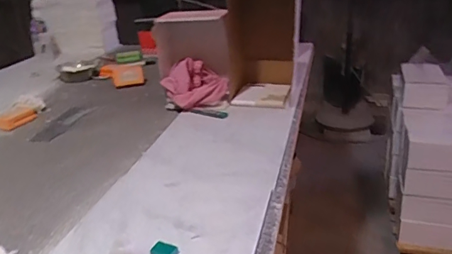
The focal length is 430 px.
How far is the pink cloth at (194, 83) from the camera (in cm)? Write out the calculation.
Edge pixels: (174, 64), (220, 101)
Real size: about 16.3 cm
Size in pixels = sqrt((220 - 174)^2 + (101 - 64)^2) = 59 px
Distance = focal length * real size / size in pixels = 430 * 16.3 / 59 = 118.8 cm
